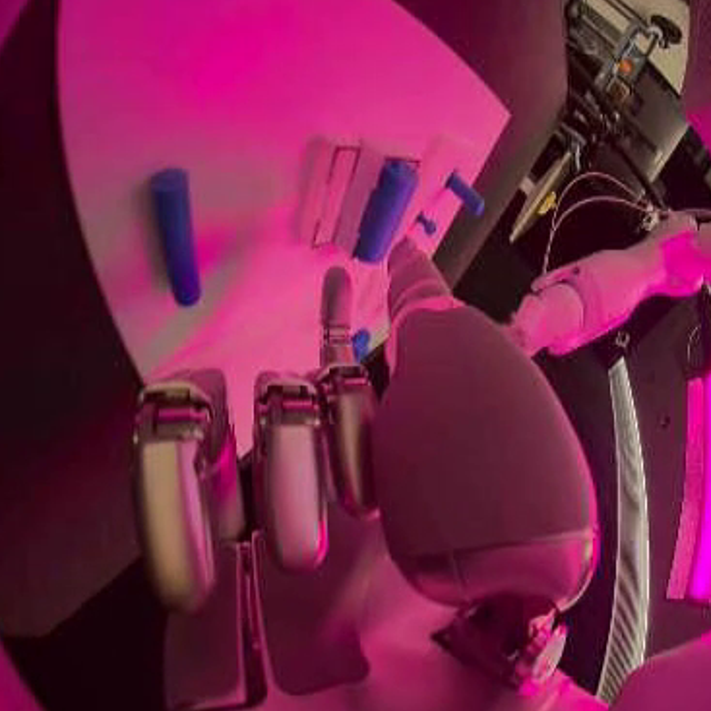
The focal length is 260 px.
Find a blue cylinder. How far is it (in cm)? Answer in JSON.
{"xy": [392, 192], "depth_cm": 14.6}
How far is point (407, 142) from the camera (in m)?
0.168
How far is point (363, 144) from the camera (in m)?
0.129
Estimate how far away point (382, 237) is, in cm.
16.9
